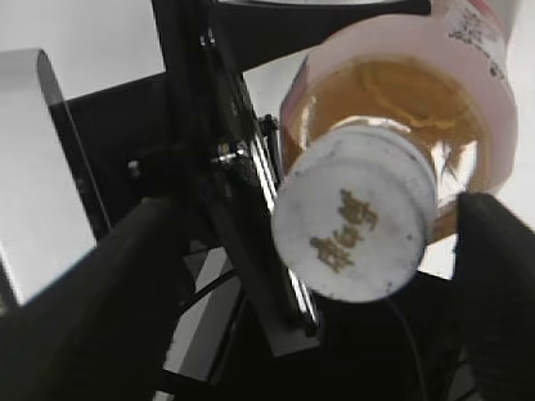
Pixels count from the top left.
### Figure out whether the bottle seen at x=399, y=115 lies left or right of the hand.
Right

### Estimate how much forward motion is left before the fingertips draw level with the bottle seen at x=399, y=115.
Approx. 2.2 cm

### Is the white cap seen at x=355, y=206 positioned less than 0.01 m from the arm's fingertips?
No

